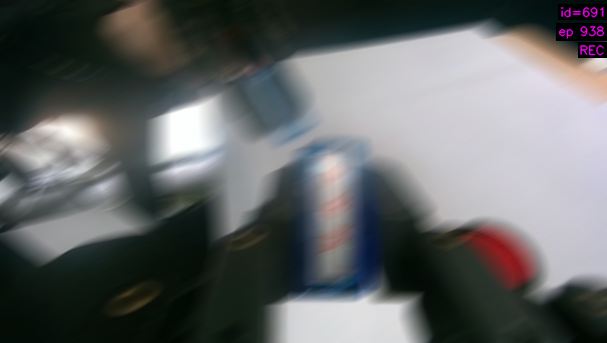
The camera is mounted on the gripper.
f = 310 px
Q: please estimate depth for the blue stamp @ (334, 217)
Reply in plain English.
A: I'd say 9.0 centimetres.
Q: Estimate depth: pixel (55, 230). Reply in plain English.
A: 27.7 centimetres, roughly.
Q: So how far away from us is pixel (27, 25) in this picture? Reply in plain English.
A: About 26.7 centimetres from the camera.
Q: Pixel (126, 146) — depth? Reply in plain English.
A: 40.6 centimetres from the camera.
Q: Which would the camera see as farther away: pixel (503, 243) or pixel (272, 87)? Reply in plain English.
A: I think pixel (503, 243).
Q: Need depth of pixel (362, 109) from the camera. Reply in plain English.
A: That's 41.1 centimetres.
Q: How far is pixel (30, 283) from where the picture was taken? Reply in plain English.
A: Roughly 23.4 centimetres.
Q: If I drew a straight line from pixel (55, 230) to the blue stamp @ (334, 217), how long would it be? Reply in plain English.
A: Roughly 30.0 centimetres.
